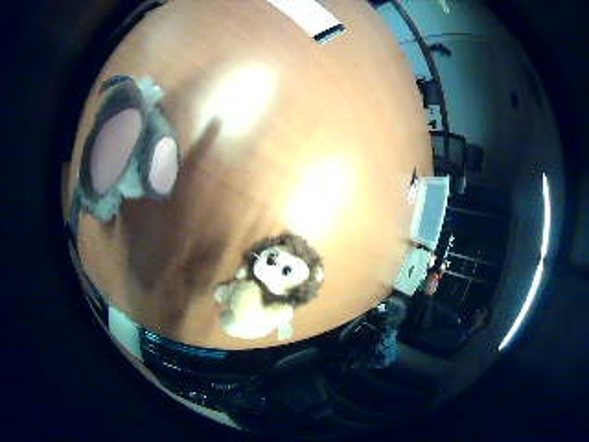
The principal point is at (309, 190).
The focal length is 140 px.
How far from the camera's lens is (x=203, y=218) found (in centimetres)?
13.0

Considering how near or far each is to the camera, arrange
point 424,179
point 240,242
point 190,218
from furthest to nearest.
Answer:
point 424,179 > point 240,242 > point 190,218

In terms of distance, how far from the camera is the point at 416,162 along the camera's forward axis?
2.029ft

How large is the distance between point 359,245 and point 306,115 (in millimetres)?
330

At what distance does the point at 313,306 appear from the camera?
26.7 cm

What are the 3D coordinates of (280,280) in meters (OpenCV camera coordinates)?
(-0.031, 0.098, 0.127)

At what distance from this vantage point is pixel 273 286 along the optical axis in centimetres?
12.3

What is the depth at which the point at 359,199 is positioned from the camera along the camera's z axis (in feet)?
0.996

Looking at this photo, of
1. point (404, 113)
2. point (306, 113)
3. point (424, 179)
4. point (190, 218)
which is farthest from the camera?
point (424, 179)

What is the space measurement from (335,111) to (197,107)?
0.698 feet

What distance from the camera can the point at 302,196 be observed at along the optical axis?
0.208 metres

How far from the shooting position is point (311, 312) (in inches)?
10.49

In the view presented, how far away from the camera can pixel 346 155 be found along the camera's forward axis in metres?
0.258

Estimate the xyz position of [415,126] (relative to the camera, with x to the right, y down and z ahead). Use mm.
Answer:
(550, -325, 567)

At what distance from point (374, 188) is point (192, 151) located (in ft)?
1.221

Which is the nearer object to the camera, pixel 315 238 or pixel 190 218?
pixel 190 218

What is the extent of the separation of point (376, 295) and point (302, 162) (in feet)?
2.560

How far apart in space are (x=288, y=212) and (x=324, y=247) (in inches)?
4.56

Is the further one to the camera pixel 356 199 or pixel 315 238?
pixel 356 199

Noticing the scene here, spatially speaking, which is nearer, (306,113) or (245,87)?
(245,87)

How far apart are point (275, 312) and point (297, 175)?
170mm

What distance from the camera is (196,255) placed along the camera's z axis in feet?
0.410

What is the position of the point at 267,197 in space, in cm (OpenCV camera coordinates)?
(-5.5, 1.3, 17.6)
